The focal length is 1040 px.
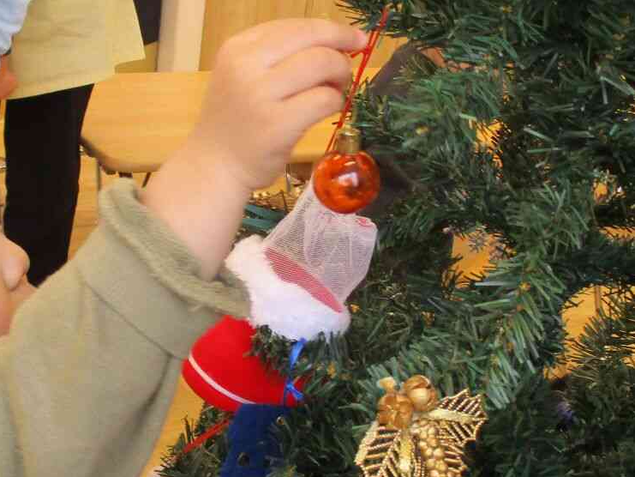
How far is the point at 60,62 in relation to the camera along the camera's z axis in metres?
1.65

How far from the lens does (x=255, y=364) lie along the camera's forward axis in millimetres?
716

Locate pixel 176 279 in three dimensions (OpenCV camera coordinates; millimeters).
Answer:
(-72, 21, 526)

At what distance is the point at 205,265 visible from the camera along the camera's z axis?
55 cm

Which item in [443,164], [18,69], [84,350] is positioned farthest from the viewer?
[18,69]

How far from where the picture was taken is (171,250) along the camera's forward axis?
53cm

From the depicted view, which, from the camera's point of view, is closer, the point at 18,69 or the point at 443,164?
the point at 443,164

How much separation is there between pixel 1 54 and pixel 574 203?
0.99 m

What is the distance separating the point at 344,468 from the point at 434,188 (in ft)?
0.69

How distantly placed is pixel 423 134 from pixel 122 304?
176 millimetres

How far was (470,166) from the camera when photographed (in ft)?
2.16

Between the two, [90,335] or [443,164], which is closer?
[90,335]

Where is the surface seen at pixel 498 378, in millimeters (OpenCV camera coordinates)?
(91, 71, 537)

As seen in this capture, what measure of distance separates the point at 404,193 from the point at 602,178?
0.80 ft

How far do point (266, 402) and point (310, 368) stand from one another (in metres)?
0.08

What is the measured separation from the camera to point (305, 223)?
2.11ft

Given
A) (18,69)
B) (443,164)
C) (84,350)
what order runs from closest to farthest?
(84,350) → (443,164) → (18,69)

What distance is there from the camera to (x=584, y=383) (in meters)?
0.82

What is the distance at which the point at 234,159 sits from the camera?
556mm

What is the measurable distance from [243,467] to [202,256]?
0.22 m

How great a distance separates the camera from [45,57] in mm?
1635

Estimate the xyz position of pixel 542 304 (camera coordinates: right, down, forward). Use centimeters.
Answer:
(12, 4, 58)
